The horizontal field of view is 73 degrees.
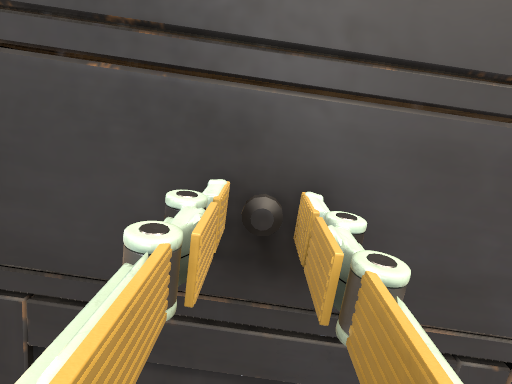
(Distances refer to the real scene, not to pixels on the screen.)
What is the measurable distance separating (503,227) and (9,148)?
342 millimetres

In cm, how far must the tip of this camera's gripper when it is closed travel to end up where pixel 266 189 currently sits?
4.2

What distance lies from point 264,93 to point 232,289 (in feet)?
0.464

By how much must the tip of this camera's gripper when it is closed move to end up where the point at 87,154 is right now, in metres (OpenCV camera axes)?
(-0.118, -0.043, 0.034)

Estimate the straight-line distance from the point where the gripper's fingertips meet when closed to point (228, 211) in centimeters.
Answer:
4.7

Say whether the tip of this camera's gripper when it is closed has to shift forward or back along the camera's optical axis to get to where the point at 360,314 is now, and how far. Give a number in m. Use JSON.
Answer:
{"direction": "back", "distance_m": 0.083}

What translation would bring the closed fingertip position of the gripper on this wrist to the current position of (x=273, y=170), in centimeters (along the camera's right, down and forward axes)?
(0.8, -3.2, 3.3)

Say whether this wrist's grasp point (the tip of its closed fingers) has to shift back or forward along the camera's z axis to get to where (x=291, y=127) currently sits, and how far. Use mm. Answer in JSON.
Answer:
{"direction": "forward", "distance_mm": 26}

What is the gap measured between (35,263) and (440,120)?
0.985ft

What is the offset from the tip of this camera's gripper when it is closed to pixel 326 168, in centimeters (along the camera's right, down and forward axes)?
(4.4, -3.4, 3.2)

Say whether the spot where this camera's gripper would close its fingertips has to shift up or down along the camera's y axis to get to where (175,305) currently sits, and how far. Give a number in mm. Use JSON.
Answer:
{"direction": "down", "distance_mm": 26}

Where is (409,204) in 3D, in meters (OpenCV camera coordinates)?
(0.105, 0.009, 0.236)

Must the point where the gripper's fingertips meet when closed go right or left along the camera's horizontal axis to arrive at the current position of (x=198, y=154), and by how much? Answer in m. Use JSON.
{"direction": "left", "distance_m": 0.042}

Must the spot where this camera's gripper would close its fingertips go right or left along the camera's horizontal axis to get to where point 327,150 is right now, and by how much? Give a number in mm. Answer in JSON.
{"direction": "right", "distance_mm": 44}

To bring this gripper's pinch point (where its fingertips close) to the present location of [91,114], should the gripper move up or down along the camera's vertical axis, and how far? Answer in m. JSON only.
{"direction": "up", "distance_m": 0.069}

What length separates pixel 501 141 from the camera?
223mm

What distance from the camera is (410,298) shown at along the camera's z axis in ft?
0.831

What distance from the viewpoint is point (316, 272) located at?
15.2 centimetres

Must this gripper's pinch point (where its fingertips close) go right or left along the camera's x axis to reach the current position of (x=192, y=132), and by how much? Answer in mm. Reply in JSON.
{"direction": "left", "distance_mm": 46}

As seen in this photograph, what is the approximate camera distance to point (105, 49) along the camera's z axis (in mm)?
219
